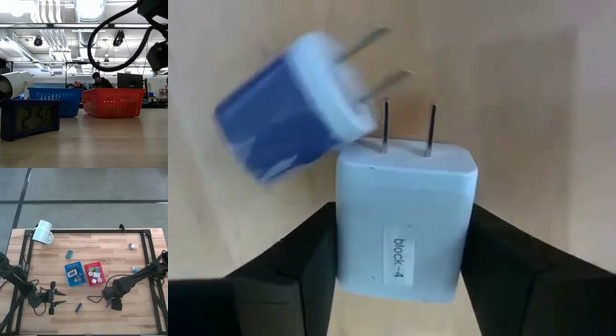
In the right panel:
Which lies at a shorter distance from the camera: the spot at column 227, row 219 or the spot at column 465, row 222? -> spot at column 465, row 222
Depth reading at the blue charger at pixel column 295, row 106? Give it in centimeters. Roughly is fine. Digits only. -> 7
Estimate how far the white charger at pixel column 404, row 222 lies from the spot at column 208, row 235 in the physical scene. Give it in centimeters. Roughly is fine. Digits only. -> 8
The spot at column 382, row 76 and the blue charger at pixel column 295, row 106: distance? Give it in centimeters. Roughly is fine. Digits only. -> 3
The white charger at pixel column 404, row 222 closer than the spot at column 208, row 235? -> Yes
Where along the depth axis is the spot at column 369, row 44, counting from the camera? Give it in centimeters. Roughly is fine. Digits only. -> 9
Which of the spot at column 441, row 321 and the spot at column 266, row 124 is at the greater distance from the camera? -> spot at column 441, row 321
